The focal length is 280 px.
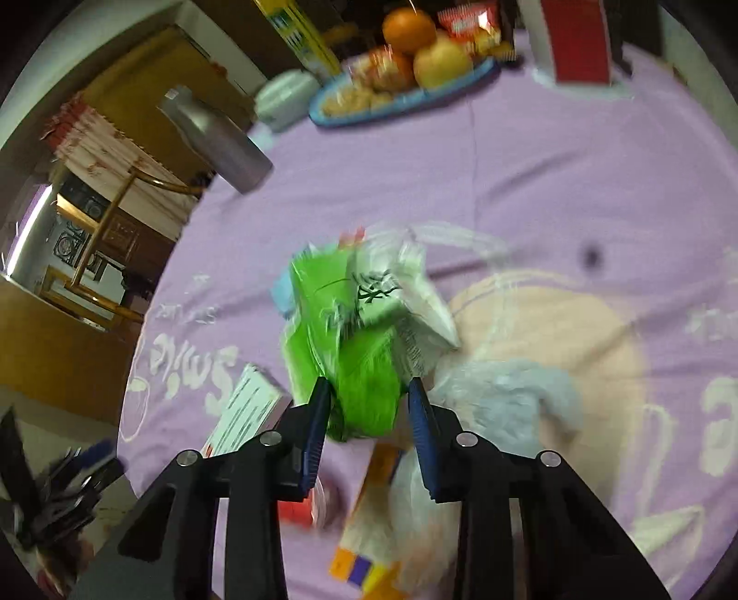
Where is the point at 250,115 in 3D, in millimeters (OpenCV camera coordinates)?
(-1017, -1686, 1800)

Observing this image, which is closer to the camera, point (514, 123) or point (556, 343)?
point (556, 343)

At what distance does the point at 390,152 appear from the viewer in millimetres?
262

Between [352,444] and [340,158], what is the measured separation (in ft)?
0.982

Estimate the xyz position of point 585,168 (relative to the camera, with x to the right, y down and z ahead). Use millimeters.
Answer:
(175, -119, 159)

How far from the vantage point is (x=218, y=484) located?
0.063 meters

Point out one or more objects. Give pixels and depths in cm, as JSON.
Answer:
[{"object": "green carton", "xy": [351, 342], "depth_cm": 12.0}]

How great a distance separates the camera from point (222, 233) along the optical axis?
356 mm

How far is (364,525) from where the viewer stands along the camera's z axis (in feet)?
0.389

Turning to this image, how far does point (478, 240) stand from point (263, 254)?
0.703ft

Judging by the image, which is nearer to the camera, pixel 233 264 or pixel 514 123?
pixel 514 123

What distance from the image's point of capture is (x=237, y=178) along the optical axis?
1.165 feet

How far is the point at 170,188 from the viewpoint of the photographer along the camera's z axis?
32.69 inches

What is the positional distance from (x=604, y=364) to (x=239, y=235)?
1.267 feet

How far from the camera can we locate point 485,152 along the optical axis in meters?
0.208

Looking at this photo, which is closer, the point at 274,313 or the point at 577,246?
the point at 577,246

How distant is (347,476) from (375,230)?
0.599 ft

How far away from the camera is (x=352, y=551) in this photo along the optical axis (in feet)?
0.375
